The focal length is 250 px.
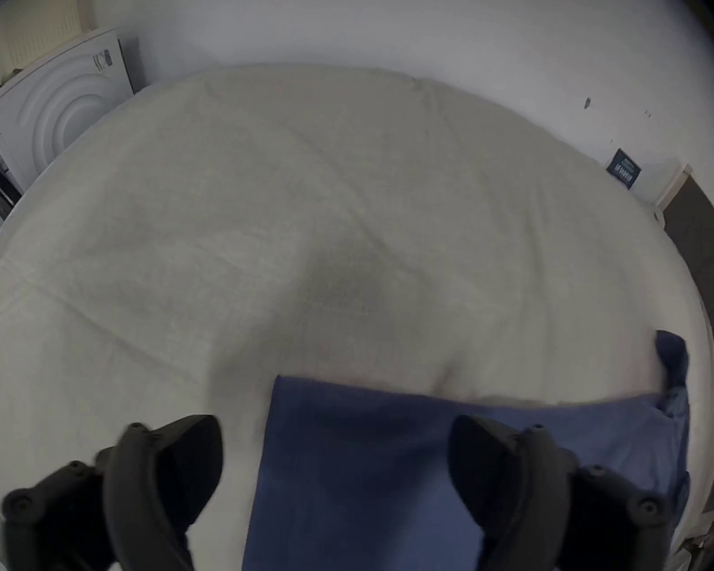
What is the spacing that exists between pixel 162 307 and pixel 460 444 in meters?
0.183

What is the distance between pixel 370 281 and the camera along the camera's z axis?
15.7cm

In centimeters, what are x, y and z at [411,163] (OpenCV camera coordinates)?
(5.8, -12.5, 23.9)

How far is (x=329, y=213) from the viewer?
18.4 cm

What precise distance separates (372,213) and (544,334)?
160 millimetres

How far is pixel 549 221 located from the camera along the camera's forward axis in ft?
0.770

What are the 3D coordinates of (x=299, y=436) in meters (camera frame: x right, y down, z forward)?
(-0.027, 0.074, 0.106)

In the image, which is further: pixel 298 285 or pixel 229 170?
pixel 229 170

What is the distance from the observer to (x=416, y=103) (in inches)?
14.65

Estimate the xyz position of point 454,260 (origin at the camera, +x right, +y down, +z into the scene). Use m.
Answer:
(0.071, -0.019, 0.175)

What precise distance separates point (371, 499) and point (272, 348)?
9.5 cm

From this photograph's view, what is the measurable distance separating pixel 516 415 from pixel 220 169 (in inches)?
12.12

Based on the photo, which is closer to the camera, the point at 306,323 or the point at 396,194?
the point at 306,323

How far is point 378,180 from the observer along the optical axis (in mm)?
213

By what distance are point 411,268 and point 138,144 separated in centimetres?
41.1

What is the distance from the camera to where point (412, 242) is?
0.585 feet

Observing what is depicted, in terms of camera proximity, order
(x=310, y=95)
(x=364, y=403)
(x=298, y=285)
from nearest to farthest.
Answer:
(x=364, y=403)
(x=298, y=285)
(x=310, y=95)

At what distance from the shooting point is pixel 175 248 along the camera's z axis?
153mm

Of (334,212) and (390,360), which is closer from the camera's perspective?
(390,360)

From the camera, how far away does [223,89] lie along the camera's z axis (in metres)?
0.360

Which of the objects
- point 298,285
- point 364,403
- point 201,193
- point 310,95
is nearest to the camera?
point 364,403

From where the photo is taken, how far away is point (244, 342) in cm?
12.8

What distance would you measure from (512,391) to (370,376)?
0.093 meters
